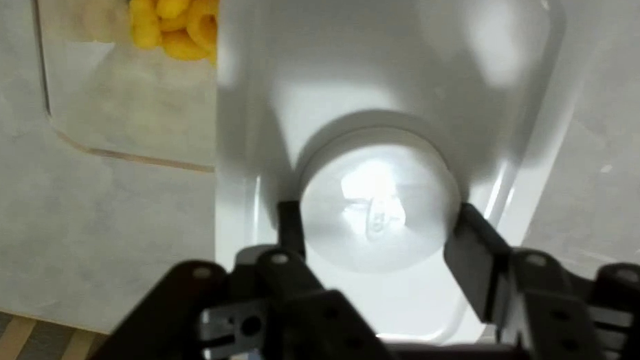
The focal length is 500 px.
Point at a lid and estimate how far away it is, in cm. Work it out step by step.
Pixel: (405, 44)
Edge pixels: (217, 119), (557, 147)
Span in pixels = sqrt((557 - 217)^2 + (147 - 119)^2) = 341 px
Actual span ≈ 11.4 cm
Distance = focal length * actual span / span in pixels = 500 * 11.4 / 341 = 16.7 cm
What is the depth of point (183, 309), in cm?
10.2
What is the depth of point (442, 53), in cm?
15.4
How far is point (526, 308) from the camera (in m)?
0.10
